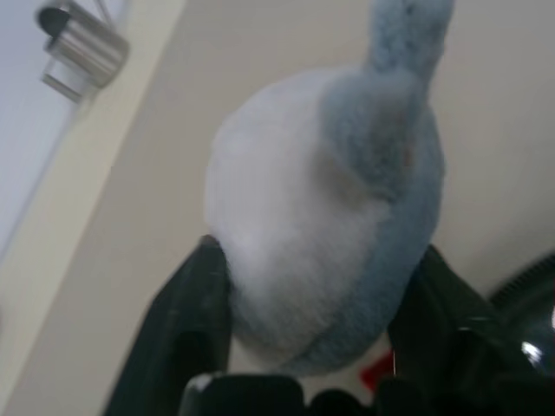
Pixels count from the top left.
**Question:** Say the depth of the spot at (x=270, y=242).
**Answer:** The camera is 70 mm from the spot at (x=270, y=242).

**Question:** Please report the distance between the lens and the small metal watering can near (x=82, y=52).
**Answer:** The small metal watering can near (x=82, y=52) sits about 438 mm away.

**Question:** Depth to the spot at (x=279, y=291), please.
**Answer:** Somewhere near 69 mm.

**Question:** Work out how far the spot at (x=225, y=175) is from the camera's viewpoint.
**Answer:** It's roughly 82 mm from the lens.

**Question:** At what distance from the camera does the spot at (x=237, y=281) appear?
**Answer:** 76 mm from the camera.

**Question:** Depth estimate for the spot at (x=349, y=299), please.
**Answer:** I'd estimate 66 mm.

